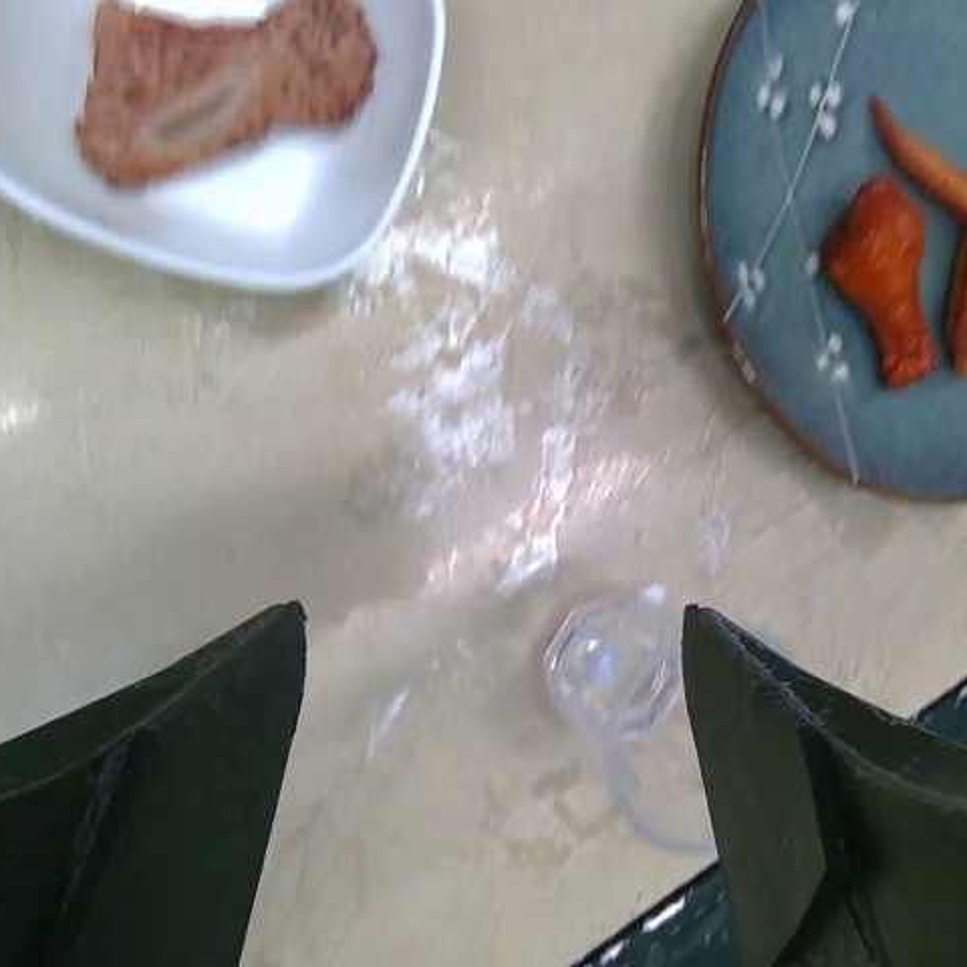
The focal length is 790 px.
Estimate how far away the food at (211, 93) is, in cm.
19.8
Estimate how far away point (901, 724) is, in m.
0.088
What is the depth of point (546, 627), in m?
0.267
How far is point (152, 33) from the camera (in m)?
0.199
